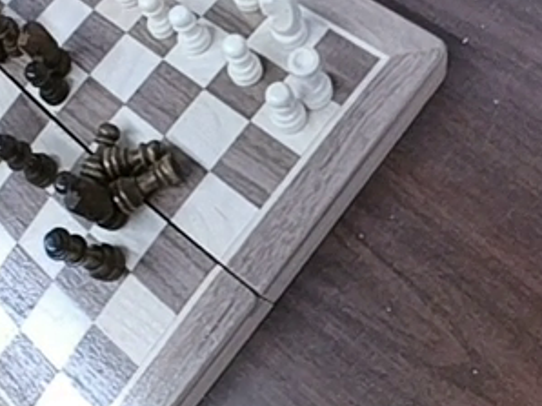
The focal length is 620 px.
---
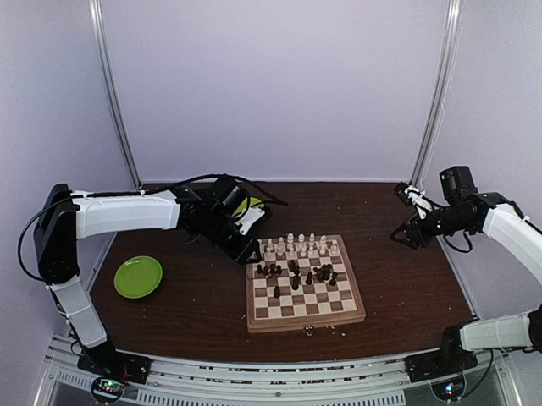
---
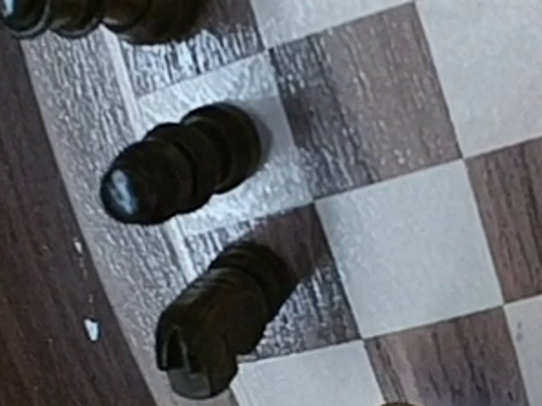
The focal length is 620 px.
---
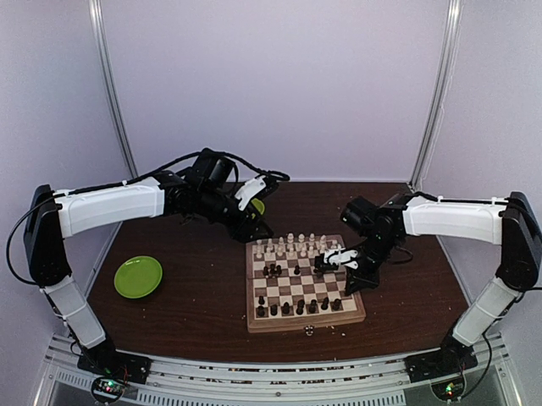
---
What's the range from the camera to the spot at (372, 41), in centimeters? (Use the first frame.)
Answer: 28.1 cm
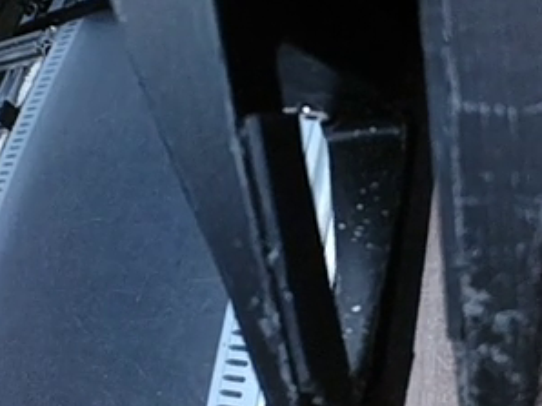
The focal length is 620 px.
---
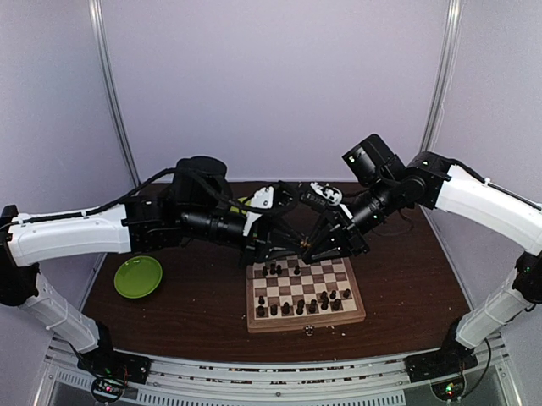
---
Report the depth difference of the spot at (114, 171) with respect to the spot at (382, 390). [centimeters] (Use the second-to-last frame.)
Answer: 49.3 cm
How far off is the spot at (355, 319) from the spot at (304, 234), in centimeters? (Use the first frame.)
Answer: 4.6 cm
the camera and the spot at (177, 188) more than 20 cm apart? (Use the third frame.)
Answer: no
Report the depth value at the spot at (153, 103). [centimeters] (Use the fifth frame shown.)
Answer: 7.5 cm
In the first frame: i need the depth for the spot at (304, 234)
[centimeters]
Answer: 26.2 cm
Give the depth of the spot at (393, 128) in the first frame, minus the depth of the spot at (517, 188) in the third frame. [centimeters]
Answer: 16.4 cm
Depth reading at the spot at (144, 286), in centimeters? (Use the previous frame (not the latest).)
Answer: 49.8 cm
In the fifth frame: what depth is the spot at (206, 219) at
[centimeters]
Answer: 7.4 cm
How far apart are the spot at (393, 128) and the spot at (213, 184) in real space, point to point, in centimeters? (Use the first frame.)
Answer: 8.5 cm
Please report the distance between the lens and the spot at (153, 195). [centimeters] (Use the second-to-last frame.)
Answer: 54.1 cm
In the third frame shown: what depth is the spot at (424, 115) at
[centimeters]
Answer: 11.0 cm
